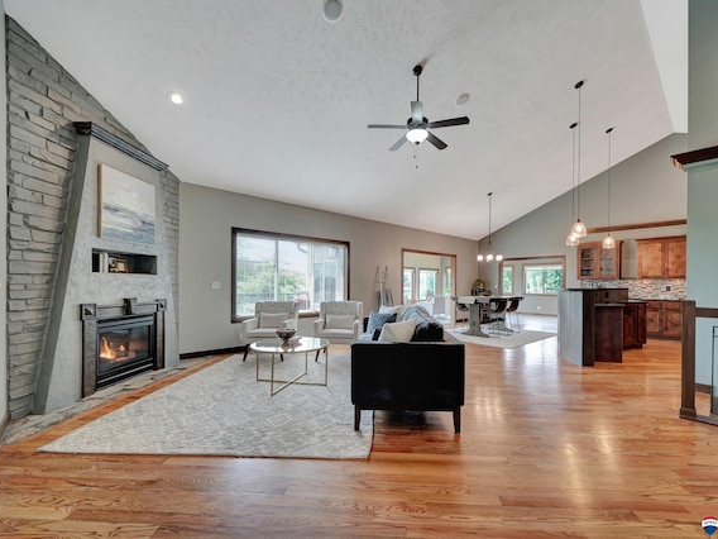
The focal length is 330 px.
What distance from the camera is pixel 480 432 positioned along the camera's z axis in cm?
277

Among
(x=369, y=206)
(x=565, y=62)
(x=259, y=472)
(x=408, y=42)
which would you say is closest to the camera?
(x=259, y=472)

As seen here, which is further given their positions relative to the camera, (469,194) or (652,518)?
(469,194)

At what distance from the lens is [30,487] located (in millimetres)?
2154

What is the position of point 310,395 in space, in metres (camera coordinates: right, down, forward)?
(-0.52, 1.37, 3.67)

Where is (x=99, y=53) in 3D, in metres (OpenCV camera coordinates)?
(-2.52, -2.10, 3.40)

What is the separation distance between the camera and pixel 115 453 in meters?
2.53

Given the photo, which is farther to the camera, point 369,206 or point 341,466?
point 369,206

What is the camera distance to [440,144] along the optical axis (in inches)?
152

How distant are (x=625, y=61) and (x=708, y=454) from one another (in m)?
4.98

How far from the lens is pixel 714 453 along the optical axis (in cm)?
235

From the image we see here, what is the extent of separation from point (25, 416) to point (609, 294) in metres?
8.37

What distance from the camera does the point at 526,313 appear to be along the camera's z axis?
10.5 metres

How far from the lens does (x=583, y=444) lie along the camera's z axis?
98.9 inches

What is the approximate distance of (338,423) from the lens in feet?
9.72

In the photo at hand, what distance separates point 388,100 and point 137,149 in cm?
324

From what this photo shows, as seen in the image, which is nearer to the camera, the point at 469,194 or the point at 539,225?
the point at 469,194

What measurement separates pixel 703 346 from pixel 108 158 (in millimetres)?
6988

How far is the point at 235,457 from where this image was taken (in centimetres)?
244

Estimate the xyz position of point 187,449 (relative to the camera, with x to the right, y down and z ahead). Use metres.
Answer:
(-1.26, 1.34, 2.55)

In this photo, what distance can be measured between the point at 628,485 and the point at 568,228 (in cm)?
888

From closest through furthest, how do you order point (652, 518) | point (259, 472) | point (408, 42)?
1. point (652, 518)
2. point (259, 472)
3. point (408, 42)

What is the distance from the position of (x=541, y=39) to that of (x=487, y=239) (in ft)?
26.3
